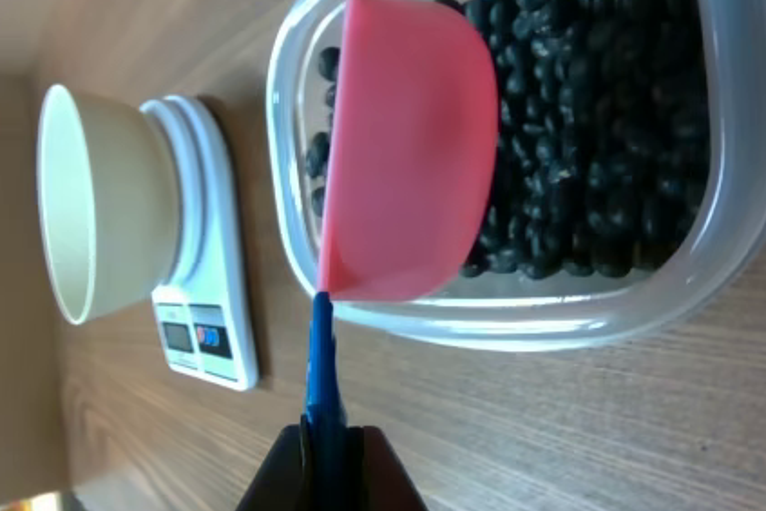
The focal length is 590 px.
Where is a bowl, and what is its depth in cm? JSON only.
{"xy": [107, 169], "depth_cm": 35.5}
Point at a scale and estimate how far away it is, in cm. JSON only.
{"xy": [200, 298], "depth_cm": 43.0}
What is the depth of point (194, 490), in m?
0.548
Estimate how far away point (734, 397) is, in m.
0.170
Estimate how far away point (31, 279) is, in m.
1.073
